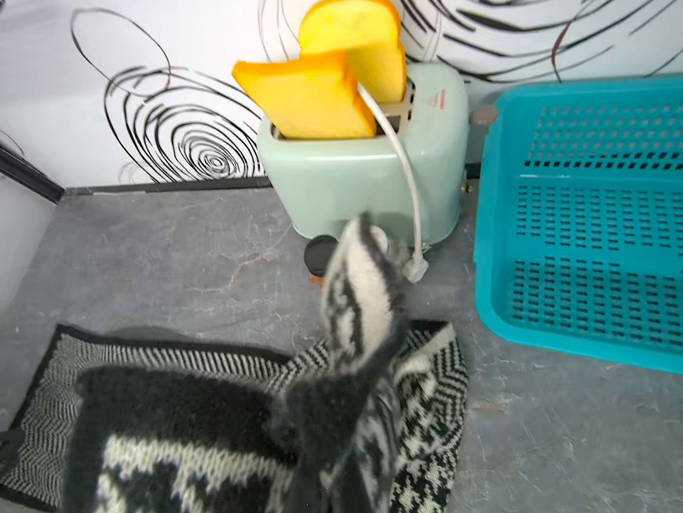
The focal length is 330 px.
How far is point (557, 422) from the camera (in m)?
0.328
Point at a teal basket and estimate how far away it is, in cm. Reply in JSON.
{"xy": [484, 198], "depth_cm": 33.0}
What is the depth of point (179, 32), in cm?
39.8
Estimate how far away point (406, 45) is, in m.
0.372
